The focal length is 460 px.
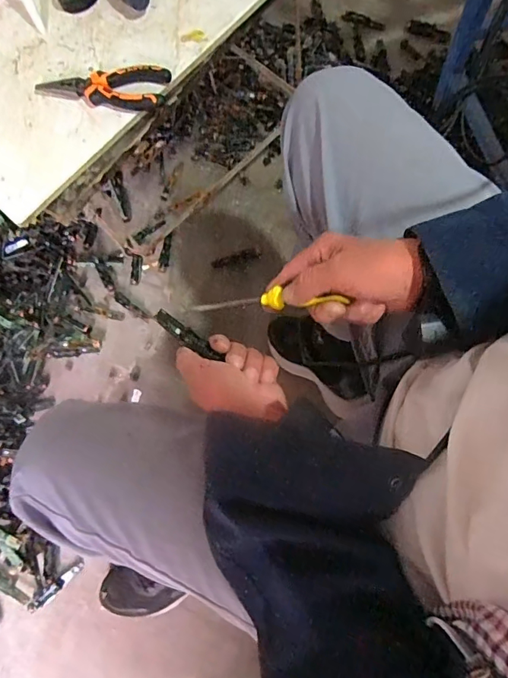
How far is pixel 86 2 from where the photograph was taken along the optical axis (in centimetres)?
56.1

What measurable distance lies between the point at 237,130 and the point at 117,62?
50.9cm

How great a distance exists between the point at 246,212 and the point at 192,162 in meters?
0.169

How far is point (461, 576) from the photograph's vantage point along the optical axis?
0.825 feet

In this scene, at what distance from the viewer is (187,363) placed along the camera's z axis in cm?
41.5

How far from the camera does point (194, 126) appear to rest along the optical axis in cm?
101.8

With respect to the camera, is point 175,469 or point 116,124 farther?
point 116,124

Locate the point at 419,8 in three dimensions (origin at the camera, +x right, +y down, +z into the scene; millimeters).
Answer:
(372, -742, 1027)

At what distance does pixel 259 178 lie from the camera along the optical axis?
991 millimetres

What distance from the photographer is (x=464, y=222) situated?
0.354m

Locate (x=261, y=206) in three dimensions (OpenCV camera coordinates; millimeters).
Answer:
(16, -288, 993)

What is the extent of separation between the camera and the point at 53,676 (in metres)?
0.763

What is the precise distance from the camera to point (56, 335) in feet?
3.010

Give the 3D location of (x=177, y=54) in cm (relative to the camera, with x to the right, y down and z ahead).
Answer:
(-8.9, -33.0, 53.2)

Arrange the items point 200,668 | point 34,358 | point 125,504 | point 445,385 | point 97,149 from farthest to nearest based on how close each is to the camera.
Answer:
point 34,358 → point 200,668 → point 97,149 → point 125,504 → point 445,385

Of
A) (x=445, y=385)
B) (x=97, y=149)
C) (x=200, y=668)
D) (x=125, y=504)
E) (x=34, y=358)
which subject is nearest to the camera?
(x=445, y=385)

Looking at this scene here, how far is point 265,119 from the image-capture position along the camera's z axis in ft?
3.263

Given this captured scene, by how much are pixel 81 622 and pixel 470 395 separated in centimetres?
78.5

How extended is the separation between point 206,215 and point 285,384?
1.253 ft

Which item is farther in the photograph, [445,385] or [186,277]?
[186,277]

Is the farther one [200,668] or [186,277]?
[186,277]

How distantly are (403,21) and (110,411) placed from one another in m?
1.088

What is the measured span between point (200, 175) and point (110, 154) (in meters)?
0.527
